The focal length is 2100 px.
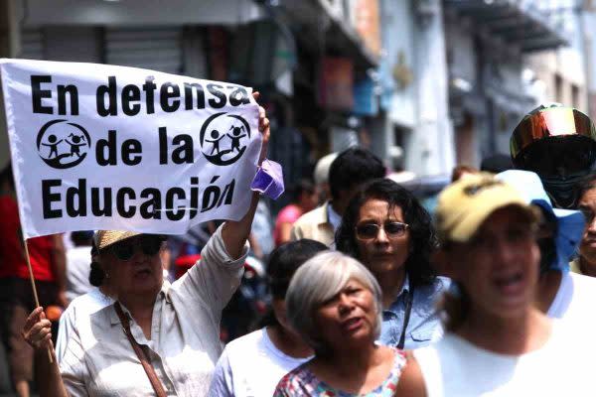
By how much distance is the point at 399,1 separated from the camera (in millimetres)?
50663

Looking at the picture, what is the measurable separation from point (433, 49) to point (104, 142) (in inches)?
1725

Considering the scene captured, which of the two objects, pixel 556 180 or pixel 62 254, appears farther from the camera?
pixel 62 254

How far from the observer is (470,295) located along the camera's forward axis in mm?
5193

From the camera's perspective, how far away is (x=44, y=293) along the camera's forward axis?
13797 millimetres

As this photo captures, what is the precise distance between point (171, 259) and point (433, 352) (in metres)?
14.8

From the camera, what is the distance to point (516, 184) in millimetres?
6317

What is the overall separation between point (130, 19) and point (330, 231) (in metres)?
12.8

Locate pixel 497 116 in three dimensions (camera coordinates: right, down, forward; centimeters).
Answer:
(630, -259, 6633)

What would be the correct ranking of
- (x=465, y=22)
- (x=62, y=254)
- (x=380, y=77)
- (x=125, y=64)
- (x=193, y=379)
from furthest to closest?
(x=465, y=22) → (x=380, y=77) → (x=125, y=64) → (x=62, y=254) → (x=193, y=379)

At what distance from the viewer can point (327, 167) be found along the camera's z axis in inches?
557

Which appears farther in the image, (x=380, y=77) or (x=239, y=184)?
(x=380, y=77)

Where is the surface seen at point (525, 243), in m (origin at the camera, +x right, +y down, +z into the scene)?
(0.55, 0.11, 5.04)

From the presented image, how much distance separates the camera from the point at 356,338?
226 inches

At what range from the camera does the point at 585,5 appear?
255ft

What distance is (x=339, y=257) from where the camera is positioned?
5854 mm

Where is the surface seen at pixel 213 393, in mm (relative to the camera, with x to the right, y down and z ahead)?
(-305, 702, 7535)

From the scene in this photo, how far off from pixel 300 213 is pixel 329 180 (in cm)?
591

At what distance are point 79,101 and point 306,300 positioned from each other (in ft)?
9.92

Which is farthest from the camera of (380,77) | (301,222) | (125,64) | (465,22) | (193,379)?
(465,22)

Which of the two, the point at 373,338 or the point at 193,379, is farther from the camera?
the point at 193,379

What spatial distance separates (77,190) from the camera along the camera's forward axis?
8.47 metres

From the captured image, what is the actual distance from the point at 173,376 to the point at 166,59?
17096 millimetres
